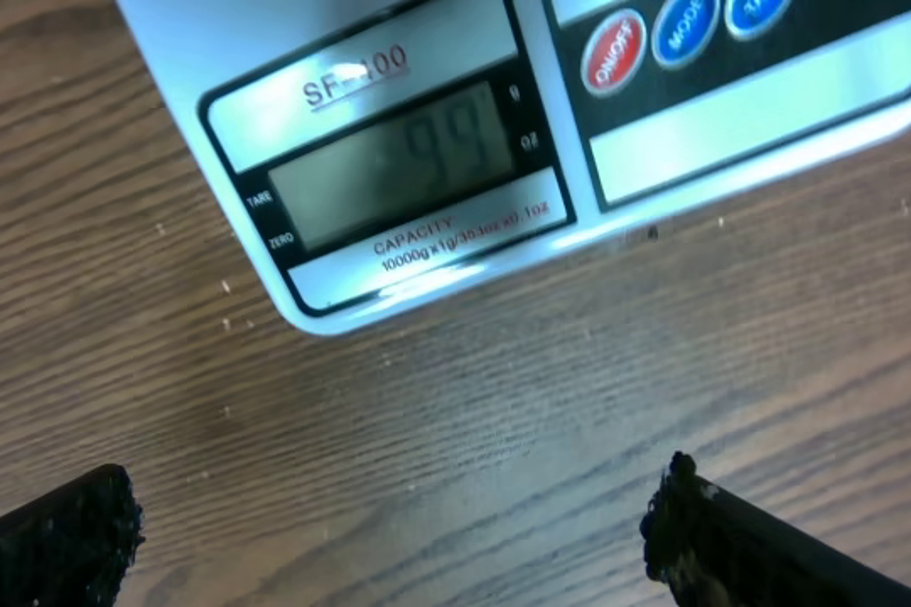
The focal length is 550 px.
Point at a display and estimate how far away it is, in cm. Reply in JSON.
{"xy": [427, 154], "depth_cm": 11.8}
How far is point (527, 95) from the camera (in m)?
0.11
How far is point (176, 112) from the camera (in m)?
0.12
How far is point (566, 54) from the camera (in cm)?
11.0
